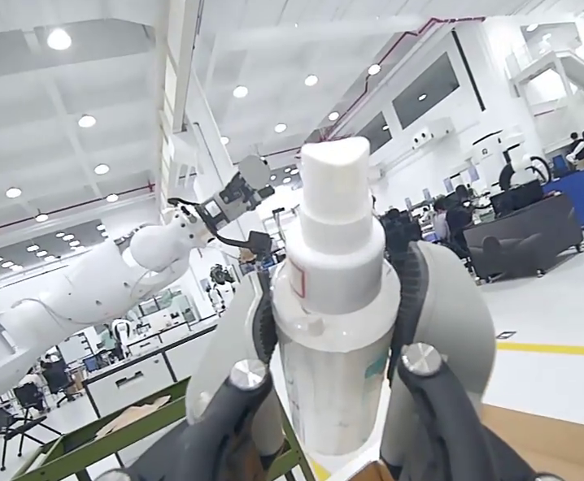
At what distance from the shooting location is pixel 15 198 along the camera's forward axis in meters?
6.149

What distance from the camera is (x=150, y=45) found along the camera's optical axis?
4.076 metres

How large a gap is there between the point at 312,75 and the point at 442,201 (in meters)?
2.870

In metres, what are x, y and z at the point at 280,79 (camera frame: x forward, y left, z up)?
(5.593, 0.177, 2.211)

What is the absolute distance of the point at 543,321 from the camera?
2150 mm

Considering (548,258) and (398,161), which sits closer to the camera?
(548,258)

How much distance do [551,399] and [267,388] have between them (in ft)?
5.979

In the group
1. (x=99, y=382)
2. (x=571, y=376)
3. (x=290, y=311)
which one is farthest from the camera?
(x=99, y=382)

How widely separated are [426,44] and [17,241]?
7.075m

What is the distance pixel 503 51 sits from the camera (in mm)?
5404

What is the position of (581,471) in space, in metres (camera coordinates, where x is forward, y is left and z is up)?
(0.432, -0.383, -0.308)

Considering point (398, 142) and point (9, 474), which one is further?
point (398, 142)

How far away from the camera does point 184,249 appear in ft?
2.176

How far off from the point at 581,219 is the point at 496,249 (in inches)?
49.91

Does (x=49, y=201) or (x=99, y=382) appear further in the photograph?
(x=49, y=201)

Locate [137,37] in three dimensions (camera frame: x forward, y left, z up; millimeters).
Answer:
(3950, 1441, 1888)

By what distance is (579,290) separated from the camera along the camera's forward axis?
2332 mm

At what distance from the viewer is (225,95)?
5520mm

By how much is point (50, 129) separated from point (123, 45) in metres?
1.741

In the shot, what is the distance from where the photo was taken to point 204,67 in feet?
15.132

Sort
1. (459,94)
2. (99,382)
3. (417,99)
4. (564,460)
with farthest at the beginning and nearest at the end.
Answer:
(417,99)
(459,94)
(99,382)
(564,460)

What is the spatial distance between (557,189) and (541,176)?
657mm

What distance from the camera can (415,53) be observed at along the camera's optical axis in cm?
603.6
